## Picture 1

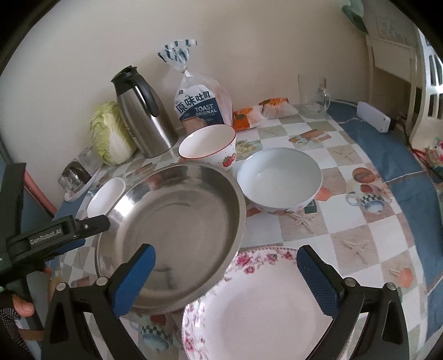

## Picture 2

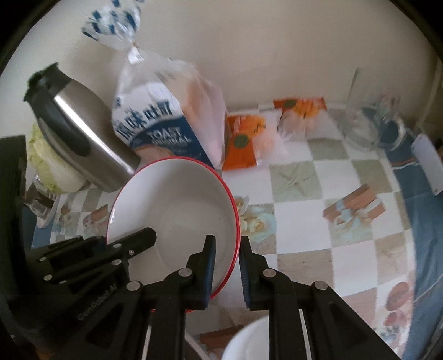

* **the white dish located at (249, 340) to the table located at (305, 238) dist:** 126 mm
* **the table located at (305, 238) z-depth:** 176 mm
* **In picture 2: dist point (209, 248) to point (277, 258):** 108 mm
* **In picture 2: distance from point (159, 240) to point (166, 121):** 124 mm
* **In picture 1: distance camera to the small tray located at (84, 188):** 478 mm
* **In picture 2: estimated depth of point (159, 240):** 162 mm
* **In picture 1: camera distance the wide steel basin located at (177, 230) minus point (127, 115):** -138 mm
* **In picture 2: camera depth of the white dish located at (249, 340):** 111 mm
